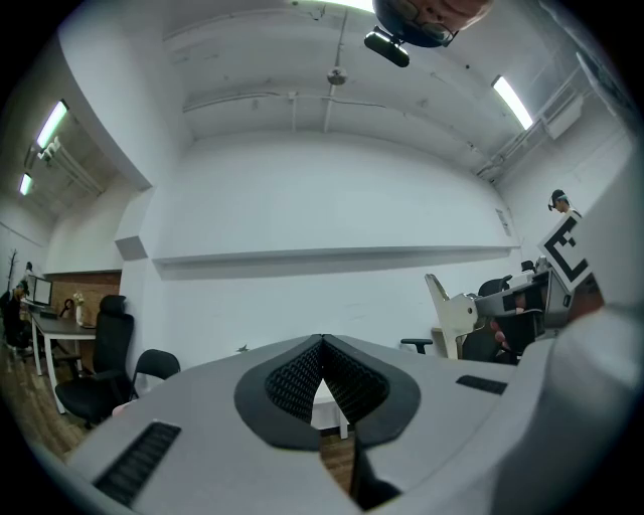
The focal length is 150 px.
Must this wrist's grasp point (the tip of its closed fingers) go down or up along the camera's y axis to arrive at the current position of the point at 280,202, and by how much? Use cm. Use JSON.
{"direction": "up", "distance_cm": 50.8}

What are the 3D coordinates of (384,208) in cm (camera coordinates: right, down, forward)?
(58.8, -45.6, 131.1)

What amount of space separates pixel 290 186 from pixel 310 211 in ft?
1.073

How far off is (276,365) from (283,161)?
1695 mm

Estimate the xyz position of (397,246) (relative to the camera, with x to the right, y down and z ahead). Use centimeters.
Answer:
(65.5, -9.3, 121.8)

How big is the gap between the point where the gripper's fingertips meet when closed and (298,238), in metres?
1.022

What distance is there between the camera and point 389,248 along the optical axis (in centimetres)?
125.1

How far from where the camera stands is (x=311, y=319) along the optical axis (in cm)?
108.8

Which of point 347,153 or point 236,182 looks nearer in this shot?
point 236,182

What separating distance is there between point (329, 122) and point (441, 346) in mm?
2800

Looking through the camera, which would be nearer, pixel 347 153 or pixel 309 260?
pixel 309 260

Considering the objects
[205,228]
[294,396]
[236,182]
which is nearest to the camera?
[294,396]

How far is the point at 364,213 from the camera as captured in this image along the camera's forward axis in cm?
125.5

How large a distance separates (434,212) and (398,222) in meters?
0.589

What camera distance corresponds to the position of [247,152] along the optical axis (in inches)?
53.59

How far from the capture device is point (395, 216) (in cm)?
129.9

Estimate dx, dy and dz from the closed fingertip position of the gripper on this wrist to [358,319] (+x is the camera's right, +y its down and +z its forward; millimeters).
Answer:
(286, 434, 1021)

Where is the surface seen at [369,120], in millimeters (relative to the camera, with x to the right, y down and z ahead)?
(616, -1759, 1492)

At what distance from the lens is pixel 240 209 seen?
1122mm

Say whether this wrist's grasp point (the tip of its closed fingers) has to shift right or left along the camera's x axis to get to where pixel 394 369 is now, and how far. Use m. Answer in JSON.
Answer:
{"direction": "right", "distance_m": 0.028}

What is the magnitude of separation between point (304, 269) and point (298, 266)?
2.14 inches

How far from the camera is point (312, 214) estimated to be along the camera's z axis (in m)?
1.182

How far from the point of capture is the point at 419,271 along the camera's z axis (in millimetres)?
1346

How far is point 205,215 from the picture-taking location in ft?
3.497

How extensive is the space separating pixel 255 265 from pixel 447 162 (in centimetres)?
333.7

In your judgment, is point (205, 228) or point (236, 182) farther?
point (236, 182)

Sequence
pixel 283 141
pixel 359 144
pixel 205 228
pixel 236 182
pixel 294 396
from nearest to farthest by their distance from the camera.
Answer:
pixel 294 396, pixel 205 228, pixel 236 182, pixel 283 141, pixel 359 144
